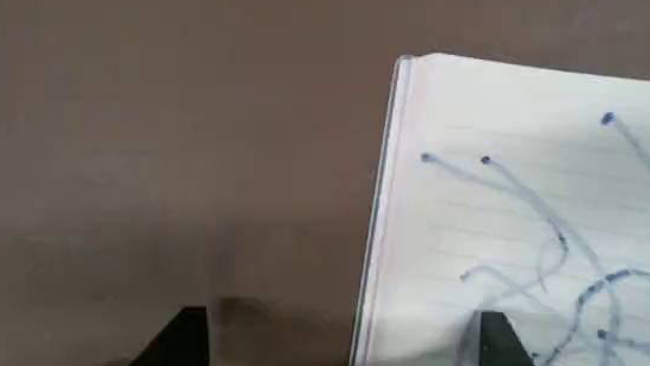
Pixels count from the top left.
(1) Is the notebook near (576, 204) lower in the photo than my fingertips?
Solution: no
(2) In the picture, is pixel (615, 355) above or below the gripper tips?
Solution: below
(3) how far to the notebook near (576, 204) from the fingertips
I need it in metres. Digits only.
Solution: 0.083
